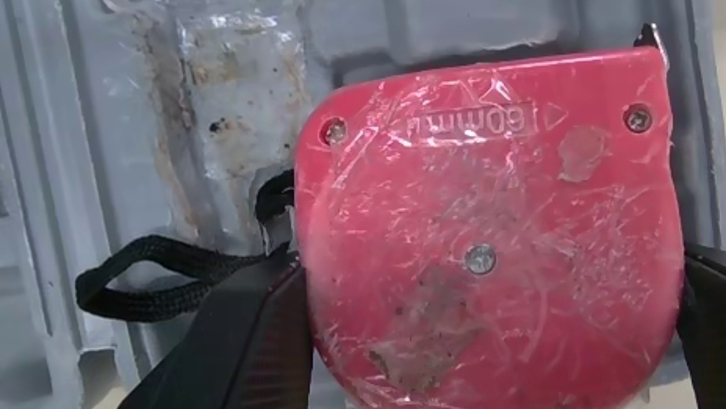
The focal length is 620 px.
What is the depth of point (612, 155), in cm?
8.9
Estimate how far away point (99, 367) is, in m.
0.130
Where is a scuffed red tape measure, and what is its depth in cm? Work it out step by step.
Pixel: (488, 232)
Edges: (309, 276), (679, 235)
Apparent span = √((679 - 309)² + (276 - 235)²) = 372 px
True span ≈ 5.5 cm
Depth = focal length × true span / apparent span = 620 × 5.5 / 372 = 9.2 cm
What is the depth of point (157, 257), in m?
0.119
